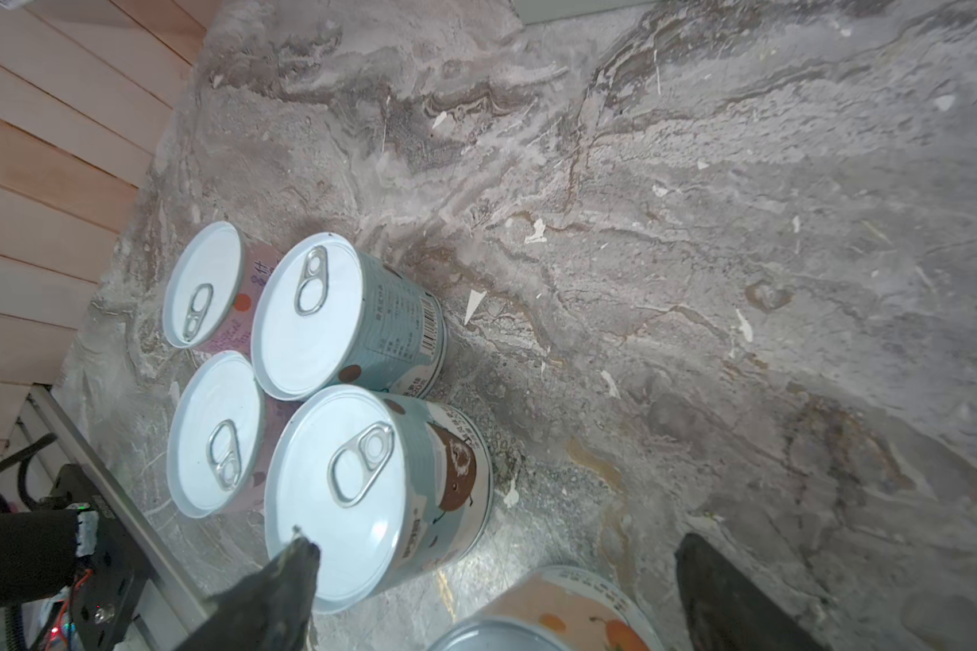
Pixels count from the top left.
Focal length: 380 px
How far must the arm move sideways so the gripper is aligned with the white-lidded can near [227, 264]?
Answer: left: 0.149 meters
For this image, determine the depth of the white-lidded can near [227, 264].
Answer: 0.221 meters
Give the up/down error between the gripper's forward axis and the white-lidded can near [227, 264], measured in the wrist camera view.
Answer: up: 0.023 meters
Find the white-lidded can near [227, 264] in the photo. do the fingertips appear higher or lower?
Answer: lower
